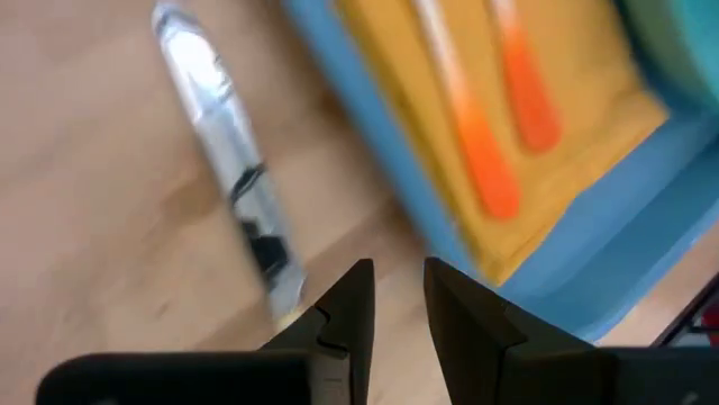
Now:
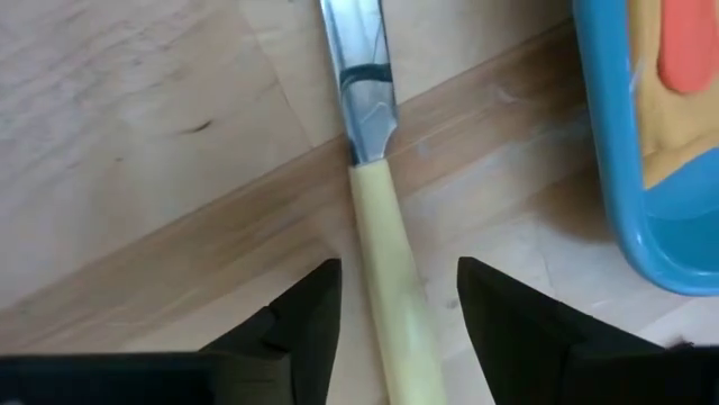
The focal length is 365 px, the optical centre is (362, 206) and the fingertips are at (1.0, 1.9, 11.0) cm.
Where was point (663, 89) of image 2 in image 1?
[484, 221]
